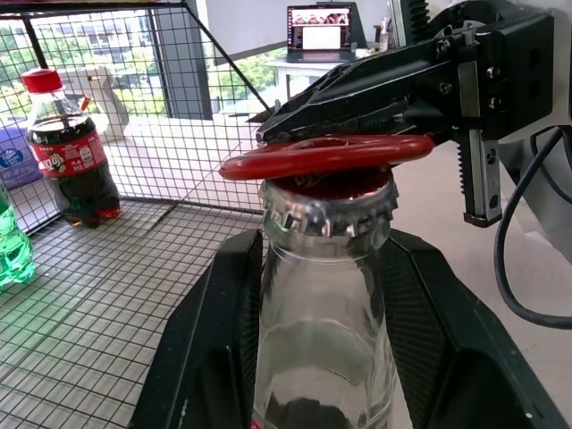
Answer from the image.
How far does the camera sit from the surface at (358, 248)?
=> 75 mm
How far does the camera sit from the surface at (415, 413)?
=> 76 mm
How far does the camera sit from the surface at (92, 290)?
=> 291 mm
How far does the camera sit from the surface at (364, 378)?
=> 96 mm
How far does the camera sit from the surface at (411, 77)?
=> 122 mm
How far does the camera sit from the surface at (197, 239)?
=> 348 mm
